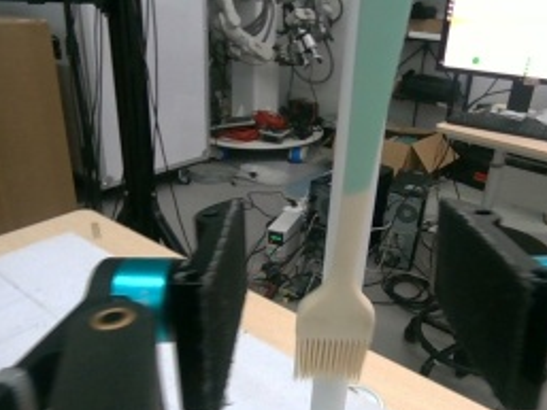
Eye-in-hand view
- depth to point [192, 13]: 259 centimetres
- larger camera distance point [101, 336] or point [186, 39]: point [186, 39]
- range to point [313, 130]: 342 centimetres
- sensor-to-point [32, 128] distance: 188 centimetres
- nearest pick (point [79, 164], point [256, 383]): point [256, 383]
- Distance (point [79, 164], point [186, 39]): 92 centimetres
